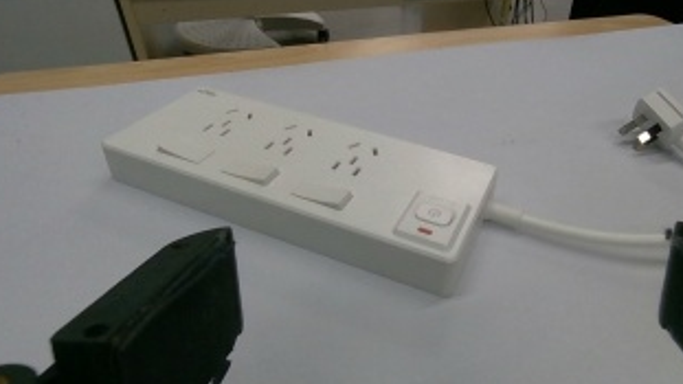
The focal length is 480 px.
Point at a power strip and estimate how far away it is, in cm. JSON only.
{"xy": [363, 196], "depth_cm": 24.8}
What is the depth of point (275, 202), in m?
0.242
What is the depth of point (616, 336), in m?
0.220
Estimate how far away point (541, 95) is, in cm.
40.8
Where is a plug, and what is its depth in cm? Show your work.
Position in the image: (659, 123)
Endpoints: (637, 105), (676, 144)
Apparent size = √((676 − 637)² + (144 − 105)²) = 55 px
Real size ≈ 3.8 cm
Distance from the camera = focal length × real size / apparent size = 480 × 3.8 / 55 = 33.2 cm
